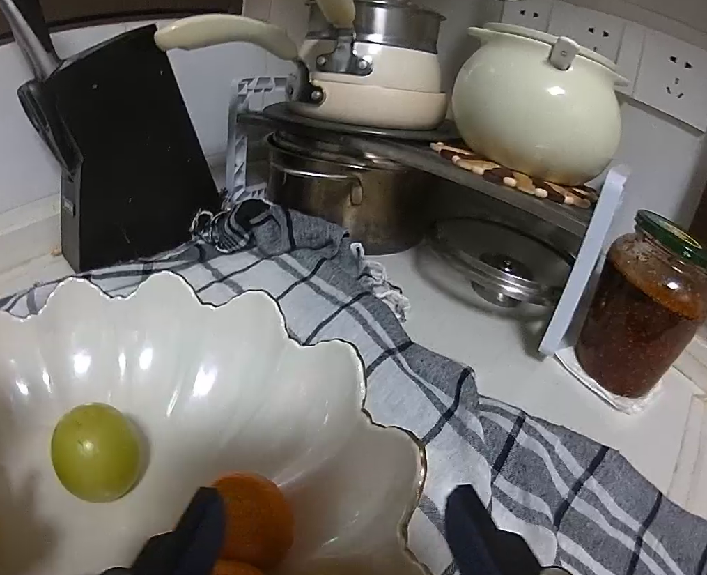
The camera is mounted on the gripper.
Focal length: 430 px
Q: the depth at the point at column 558, row 326? [centimetres] Answer in a sentence.
A: The picture puts the point at column 558, row 326 at a depth of 30.5 cm.
Q: the depth at the point at column 163, row 121? [centimetres] Answer in a sentence.
A: The picture puts the point at column 163, row 121 at a depth of 34.2 cm.
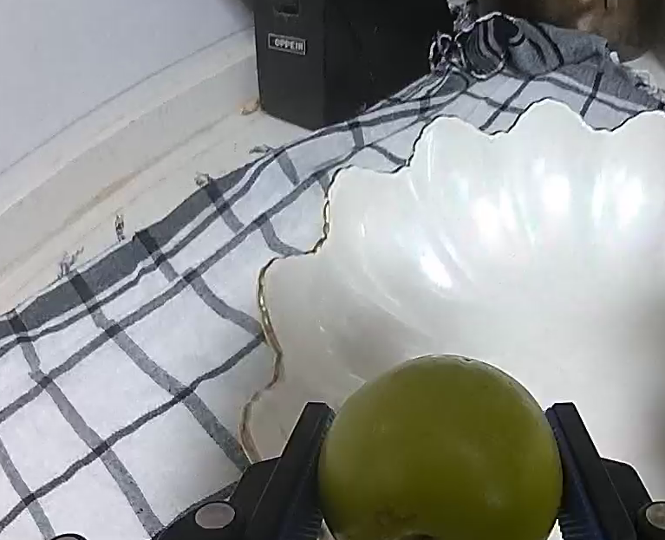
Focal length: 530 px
Q: the depth at the point at column 524, row 29? [centimetres] Answer in a sentence.
A: The picture puts the point at column 524, row 29 at a depth of 41.2 cm.
Q: the depth at the point at column 335, row 85? [centimetres] Answer in a sentence.
A: The picture puts the point at column 335, row 85 at a depth of 37.2 cm.
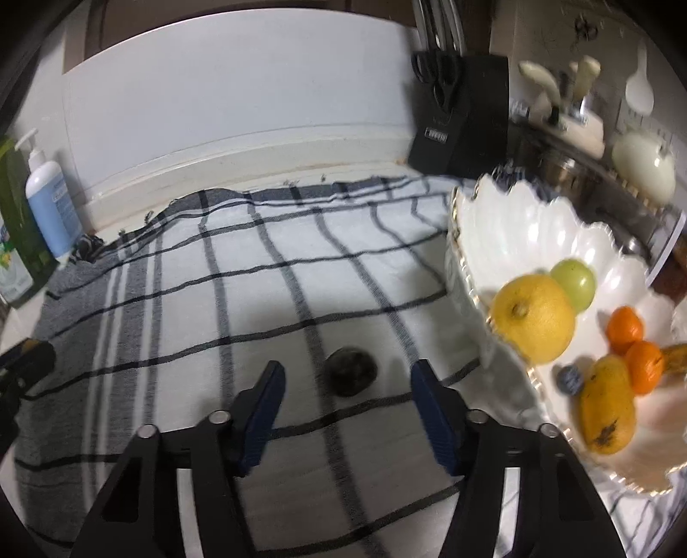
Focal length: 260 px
Q: the depth at the point at column 338, row 77? [centimetres] Answer in a sentence.
A: The picture puts the point at column 338, row 77 at a depth of 27.5 cm.
Q: the depth at the point at column 380, row 297? [centimetres] Answer in a sentence.
A: The picture puts the point at column 380, row 297 at a depth of 18.3 cm.
